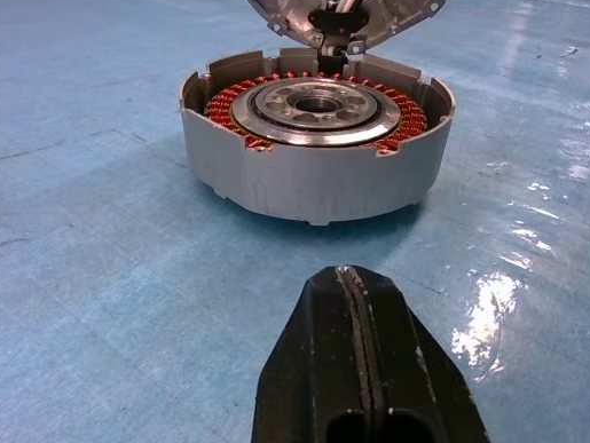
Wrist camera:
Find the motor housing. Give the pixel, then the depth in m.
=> (315, 150), 0.132 m
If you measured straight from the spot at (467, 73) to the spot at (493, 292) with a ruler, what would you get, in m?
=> Approximately 0.199 m
